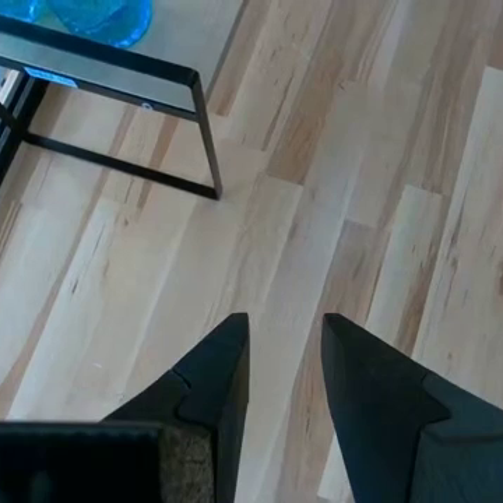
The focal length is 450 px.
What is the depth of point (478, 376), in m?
0.377
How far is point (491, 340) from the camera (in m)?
0.383
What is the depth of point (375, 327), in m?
0.389
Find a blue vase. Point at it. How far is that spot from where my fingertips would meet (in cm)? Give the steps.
Where the fingertips would meet: at (292, 334), depth: about 11.0 cm
Blue vase: at (112, 21), depth: about 26.6 cm
Ahead = object depth - fingertip depth = 26.6 - 11.0 = 15.6 cm
Right of the fingertips: about -9.2 cm
Down from the fingertips: about -15.7 cm
Total distance = sqrt(ahead^2 + right^2 + down^2) = sqrt(15.6^2 + (-9.2)^2 + (-15.7)^2) = 24.0 cm
